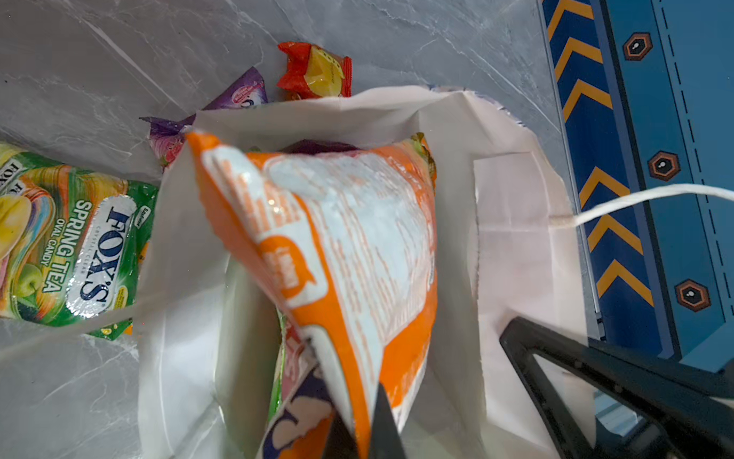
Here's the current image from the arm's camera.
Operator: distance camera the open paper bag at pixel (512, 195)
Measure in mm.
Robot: 170 mm
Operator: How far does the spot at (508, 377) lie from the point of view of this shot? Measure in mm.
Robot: 184 mm
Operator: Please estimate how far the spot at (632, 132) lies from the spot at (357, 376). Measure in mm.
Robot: 745 mm
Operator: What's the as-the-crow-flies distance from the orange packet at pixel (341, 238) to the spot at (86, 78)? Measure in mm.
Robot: 391 mm
